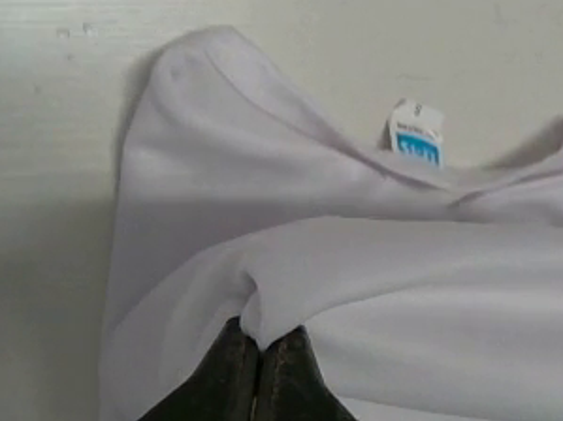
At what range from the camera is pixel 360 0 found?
271 mm

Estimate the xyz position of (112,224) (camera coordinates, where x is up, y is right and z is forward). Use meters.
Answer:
(-0.005, -0.058, 0.253)

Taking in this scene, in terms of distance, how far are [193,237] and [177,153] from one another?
1.16 inches

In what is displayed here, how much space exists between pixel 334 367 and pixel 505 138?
18.6cm

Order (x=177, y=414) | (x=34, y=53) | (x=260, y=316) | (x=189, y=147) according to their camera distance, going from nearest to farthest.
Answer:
1. (x=177, y=414)
2. (x=260, y=316)
3. (x=34, y=53)
4. (x=189, y=147)

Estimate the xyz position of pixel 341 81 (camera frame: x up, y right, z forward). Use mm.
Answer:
(47, 22, 276)

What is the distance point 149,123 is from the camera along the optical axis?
0.807ft

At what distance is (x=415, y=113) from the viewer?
0.292 meters

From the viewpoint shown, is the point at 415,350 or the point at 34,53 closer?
the point at 415,350

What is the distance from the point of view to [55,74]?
235 mm

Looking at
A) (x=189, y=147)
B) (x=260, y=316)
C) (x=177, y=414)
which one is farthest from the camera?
(x=189, y=147)

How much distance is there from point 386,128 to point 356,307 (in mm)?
143

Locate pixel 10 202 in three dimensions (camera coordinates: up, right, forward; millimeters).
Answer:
(2, -86, 238)

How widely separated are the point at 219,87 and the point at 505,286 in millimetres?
120

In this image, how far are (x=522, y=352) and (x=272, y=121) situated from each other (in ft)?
0.387

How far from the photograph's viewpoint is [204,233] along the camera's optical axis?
25.8 cm

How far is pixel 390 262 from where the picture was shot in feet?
0.525

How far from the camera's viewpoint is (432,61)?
0.289 metres

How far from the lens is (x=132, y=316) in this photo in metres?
0.255

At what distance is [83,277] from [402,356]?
127 millimetres

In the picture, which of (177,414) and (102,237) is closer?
(177,414)

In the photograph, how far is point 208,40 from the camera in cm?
24.8

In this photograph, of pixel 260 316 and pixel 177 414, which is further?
pixel 260 316
